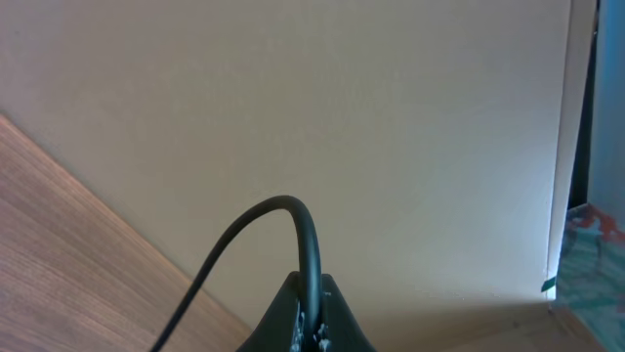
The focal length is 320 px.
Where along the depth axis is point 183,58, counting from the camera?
40.2 cm.
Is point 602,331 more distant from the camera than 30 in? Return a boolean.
True
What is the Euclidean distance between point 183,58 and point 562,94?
57.6 cm.
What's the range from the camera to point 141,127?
44.9 cm.
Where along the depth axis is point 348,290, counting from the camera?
72.7 cm.
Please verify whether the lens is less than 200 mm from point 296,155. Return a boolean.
False
